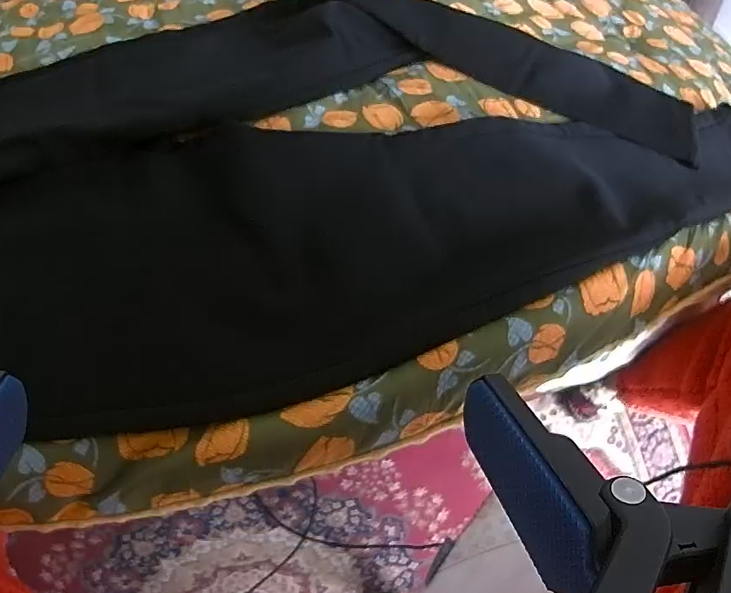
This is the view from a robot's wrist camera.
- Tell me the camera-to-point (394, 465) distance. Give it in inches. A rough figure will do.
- 30 inches
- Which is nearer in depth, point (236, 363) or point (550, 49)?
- point (236, 363)
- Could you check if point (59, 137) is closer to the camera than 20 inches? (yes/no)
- yes
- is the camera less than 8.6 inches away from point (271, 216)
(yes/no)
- no
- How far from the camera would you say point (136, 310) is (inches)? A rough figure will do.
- 12 inches
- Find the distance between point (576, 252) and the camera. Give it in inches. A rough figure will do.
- 14 inches
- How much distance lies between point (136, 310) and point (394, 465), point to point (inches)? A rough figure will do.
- 21 inches
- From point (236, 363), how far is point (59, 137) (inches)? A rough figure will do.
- 10 inches
